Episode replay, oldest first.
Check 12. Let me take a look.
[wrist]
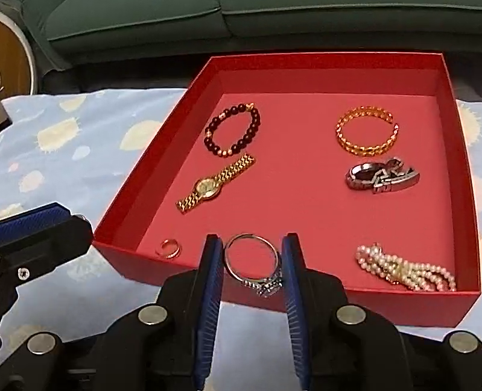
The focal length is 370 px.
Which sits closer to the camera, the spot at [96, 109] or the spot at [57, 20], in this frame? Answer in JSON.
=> {"result": "spot at [96, 109]"}
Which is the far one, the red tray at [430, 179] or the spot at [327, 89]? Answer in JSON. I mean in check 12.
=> {"result": "spot at [327, 89]"}
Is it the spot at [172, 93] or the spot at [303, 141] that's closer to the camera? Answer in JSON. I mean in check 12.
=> {"result": "spot at [303, 141]"}
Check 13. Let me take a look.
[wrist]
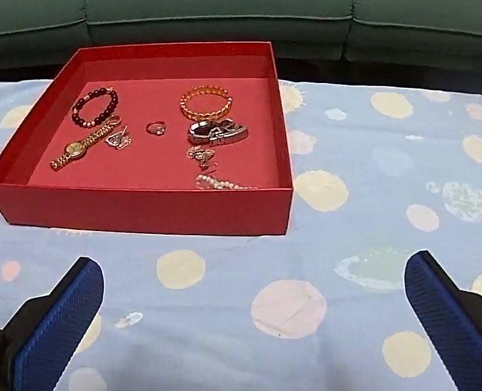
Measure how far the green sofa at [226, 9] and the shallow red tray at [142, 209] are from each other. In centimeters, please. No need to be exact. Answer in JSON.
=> {"result_cm": 73}
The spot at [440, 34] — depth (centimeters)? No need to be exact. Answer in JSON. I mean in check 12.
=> {"result_cm": 71}
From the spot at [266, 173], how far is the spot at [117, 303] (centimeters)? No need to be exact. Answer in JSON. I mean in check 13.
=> {"result_cm": 17}
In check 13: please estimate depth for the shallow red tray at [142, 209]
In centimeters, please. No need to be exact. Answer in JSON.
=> {"result_cm": 25}
